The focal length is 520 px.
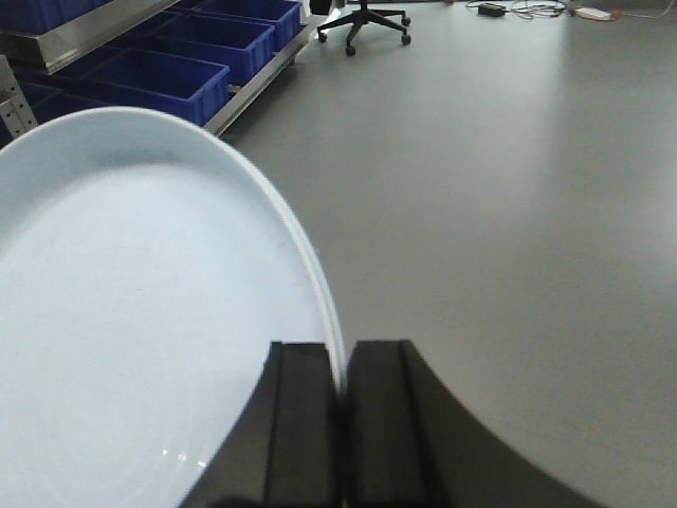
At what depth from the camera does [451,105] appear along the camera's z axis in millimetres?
2465

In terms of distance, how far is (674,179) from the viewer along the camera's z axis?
5.788 feet

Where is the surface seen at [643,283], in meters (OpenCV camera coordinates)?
(0.828, 0.125, 1.429)

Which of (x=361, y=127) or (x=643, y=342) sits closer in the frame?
(x=643, y=342)

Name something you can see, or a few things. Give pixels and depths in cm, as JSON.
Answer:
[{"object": "large white plate", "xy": [138, 316], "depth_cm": 17.4}]

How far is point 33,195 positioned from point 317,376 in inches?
5.67

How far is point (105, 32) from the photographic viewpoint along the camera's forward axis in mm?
1634

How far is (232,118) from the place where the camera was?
2415mm

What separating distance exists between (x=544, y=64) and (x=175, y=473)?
113.87 inches

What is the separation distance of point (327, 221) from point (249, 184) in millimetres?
1698

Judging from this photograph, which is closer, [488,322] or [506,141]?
[488,322]

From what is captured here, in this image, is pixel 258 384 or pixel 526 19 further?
pixel 526 19

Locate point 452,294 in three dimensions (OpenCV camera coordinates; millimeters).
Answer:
(326, 165, 1491)

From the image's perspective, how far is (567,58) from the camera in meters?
2.668

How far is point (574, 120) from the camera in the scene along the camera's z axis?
217.0 centimetres

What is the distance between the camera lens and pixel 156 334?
17.3 centimetres

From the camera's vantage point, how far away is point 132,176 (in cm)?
18.6

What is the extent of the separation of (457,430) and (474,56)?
3080mm
